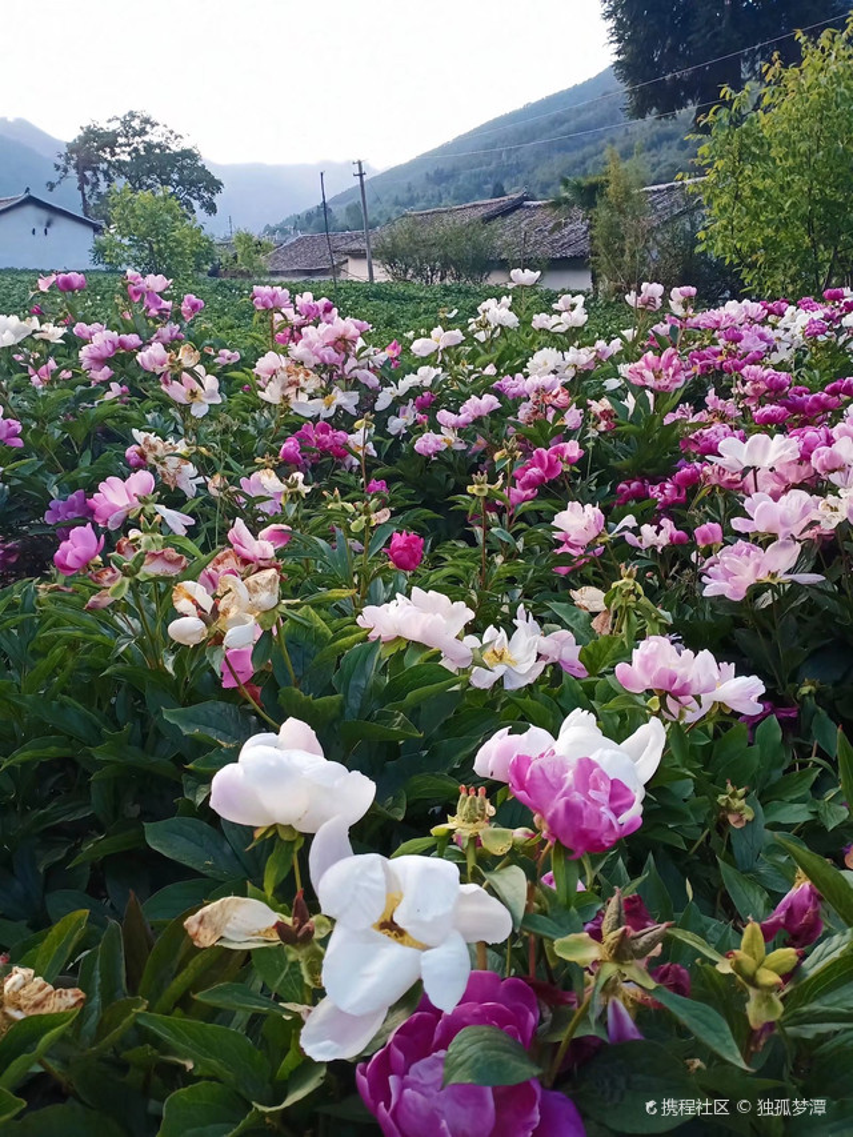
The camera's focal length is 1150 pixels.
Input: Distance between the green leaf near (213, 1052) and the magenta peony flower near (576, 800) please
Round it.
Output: 28 cm
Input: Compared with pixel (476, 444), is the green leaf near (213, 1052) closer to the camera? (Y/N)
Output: Y
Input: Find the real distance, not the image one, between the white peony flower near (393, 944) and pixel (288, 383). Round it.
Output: 47 cm
